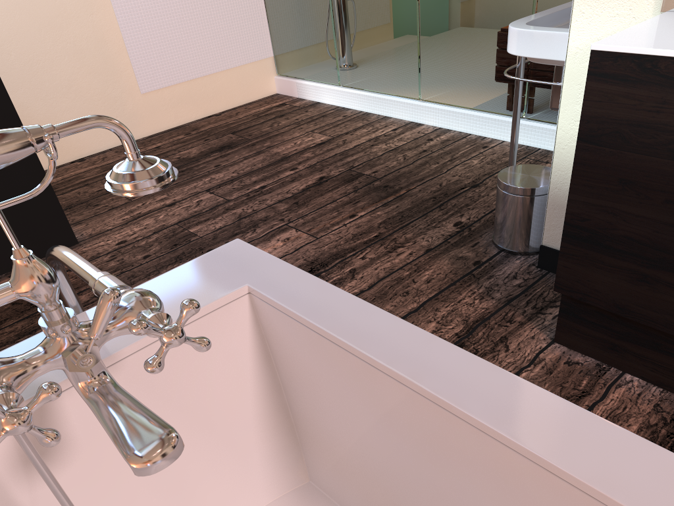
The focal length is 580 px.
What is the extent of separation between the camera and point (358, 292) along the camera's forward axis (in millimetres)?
2064

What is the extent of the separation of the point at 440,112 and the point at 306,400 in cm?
273

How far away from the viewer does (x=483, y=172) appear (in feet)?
9.26

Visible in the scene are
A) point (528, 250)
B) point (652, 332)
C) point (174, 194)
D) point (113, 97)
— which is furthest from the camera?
point (113, 97)

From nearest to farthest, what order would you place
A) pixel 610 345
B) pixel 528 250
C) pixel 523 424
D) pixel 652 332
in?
pixel 523 424, pixel 652 332, pixel 610 345, pixel 528 250

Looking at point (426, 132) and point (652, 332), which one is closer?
point (652, 332)

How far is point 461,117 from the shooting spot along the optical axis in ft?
10.7

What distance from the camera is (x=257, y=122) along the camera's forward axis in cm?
383

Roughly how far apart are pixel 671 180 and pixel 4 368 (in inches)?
49.6

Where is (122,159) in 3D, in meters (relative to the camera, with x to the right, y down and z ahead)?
(-1.28, -0.70, 3.48)

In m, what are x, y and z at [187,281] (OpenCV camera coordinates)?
(-0.24, 0.01, 0.95)

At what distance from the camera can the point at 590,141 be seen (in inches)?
51.8

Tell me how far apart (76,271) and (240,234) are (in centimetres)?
181

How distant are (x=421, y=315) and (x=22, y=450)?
135 cm

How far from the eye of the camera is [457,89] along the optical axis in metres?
3.24

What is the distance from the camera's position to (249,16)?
158 inches

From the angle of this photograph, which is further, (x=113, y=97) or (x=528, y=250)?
(x=113, y=97)

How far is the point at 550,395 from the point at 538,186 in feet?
4.78

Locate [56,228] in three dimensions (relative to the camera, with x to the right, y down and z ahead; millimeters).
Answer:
(-1200, -206, 2498)

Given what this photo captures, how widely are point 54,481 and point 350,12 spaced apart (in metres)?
3.47

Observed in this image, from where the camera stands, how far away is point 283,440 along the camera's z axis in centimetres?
105

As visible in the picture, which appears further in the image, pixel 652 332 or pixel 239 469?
pixel 652 332

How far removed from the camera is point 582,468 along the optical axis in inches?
23.2
